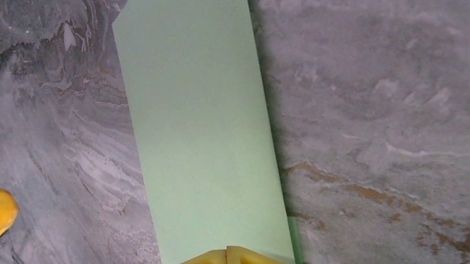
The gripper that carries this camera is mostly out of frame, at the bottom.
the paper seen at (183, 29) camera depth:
13 centimeters
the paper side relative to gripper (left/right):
Left
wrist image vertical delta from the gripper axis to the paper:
Up by 6 centimeters
